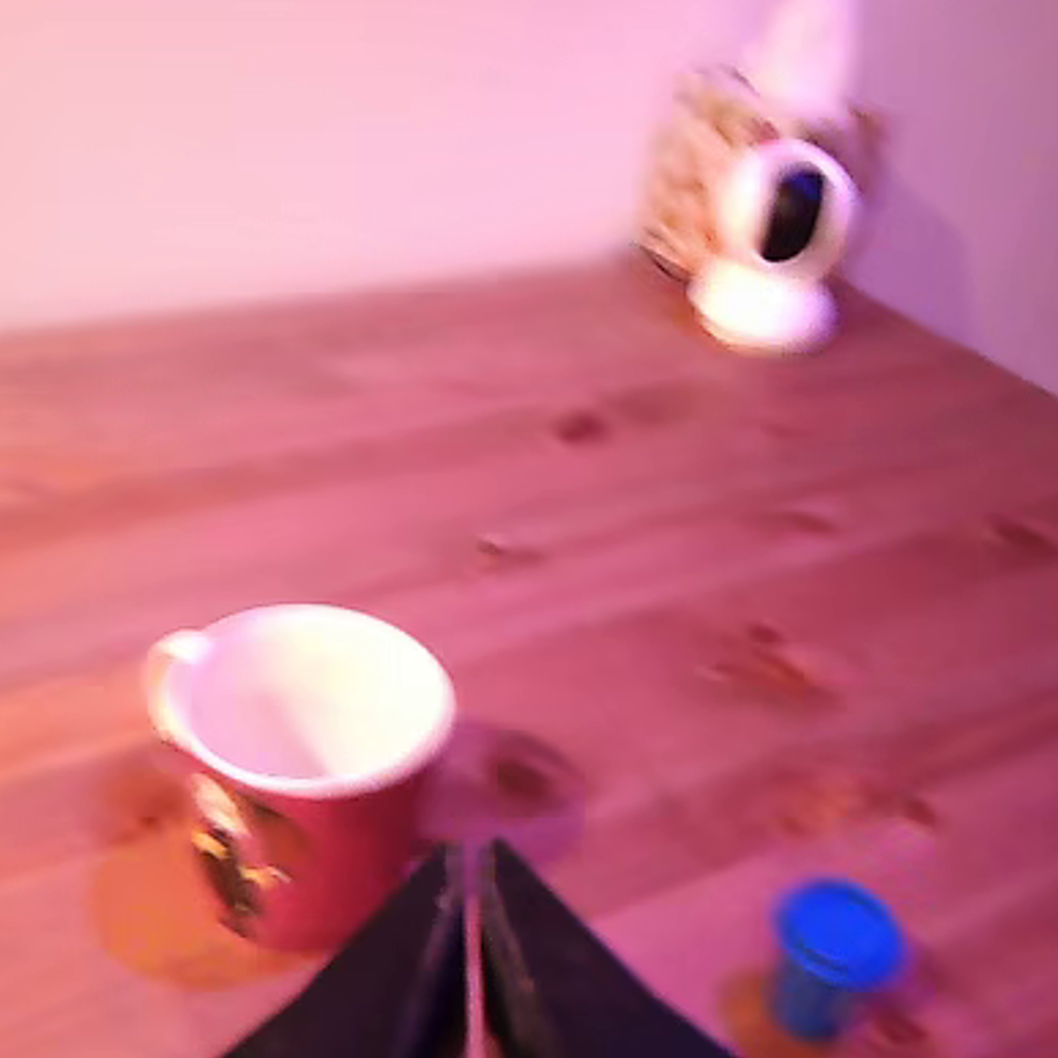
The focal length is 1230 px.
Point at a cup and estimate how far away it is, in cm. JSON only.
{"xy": [310, 714], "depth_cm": 41.2}
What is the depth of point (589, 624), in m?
0.536
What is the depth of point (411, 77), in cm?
75.2
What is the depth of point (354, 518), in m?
0.590
